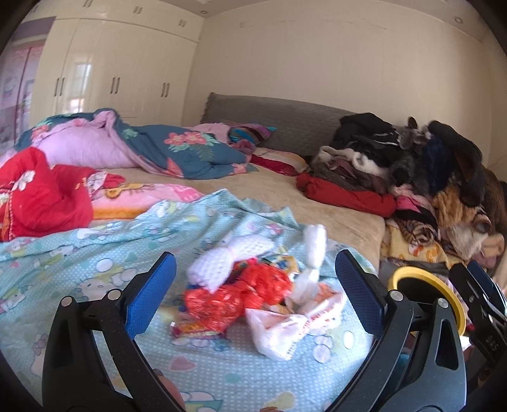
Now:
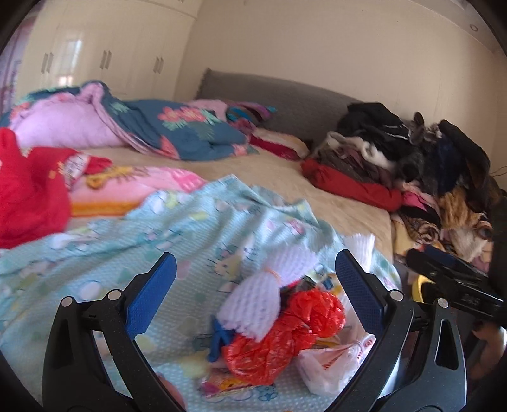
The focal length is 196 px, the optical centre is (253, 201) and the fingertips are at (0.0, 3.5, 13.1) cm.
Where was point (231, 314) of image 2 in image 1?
[193, 270]
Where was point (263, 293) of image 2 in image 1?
[221, 262]
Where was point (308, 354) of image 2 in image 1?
[253, 314]
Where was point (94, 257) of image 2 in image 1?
[109, 245]
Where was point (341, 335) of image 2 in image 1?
[296, 309]
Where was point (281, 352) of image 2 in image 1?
[231, 306]
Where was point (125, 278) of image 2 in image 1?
[132, 258]
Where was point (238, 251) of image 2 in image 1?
[218, 243]
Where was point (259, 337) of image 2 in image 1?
[212, 290]
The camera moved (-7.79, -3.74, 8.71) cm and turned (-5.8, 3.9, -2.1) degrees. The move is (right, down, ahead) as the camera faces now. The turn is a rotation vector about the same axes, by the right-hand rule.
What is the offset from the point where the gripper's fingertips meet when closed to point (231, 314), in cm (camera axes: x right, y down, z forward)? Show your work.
Match in image 1: (193, 270)
Lens distortion: too large to triangulate
Depth ~ 14.8 cm
Right of the camera ~ -1.8 cm
Down from the camera ~ 9.8 cm
Offset = (right, down, depth) - fingertips = (-1.8, 9.8, 14.8) - (0.0, 3.5, 13.1) = (-1.8, 6.3, 1.7) cm
Between the fingers? no
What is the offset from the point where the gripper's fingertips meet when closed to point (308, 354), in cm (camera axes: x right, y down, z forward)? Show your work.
Match in image 1: (253, 314)
Lens distortion: too large to triangulate
Depth ~ 14.8 cm
Right of the camera ~ 5.6 cm
Down from the camera ~ 15.6 cm
Offset = (right, down, depth) - fingertips = (5.6, 15.6, 14.8) - (0.0, 3.5, 13.1) = (5.6, 12.1, 1.7) cm
Between the fingers? no
